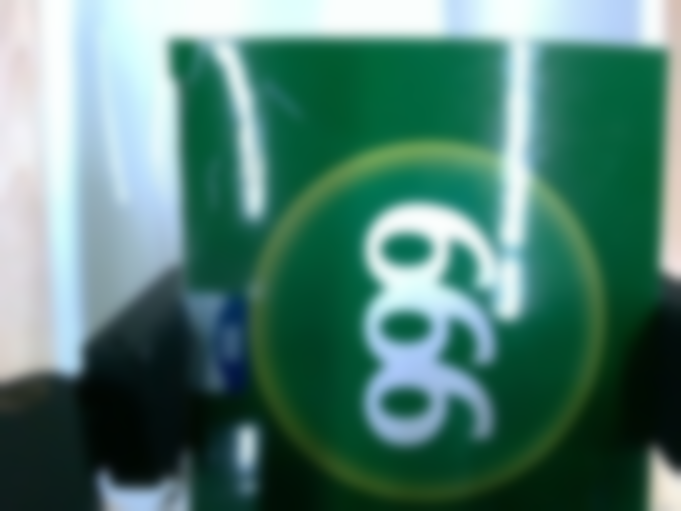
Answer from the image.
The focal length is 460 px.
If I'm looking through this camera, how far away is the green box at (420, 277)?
7.3 cm
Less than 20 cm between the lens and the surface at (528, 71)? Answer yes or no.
yes
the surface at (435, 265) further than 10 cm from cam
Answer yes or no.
no
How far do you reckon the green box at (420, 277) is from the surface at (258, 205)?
2.8 cm
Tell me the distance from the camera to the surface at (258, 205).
7.4 cm
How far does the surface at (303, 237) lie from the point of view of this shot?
7.4 cm
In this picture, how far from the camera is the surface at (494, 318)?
7.3 cm
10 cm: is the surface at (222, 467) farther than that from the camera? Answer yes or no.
no
